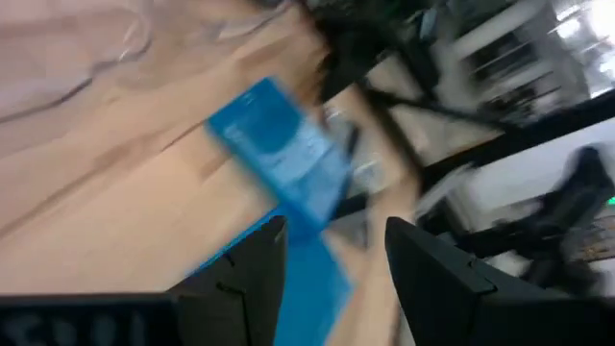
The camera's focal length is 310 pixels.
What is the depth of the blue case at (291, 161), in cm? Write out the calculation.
Physical size ≈ 18.4 cm
Edges: (243, 94), (330, 215)
Size in the image = sqrt((330 - 243)^2 + (215 - 94)^2) = 149 px
Depth = focal length * physical size / size in the image = 310 * 18.4 / 149 = 38.3 cm
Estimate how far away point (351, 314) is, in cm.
38.0
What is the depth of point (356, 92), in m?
0.669
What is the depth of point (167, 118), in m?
0.305
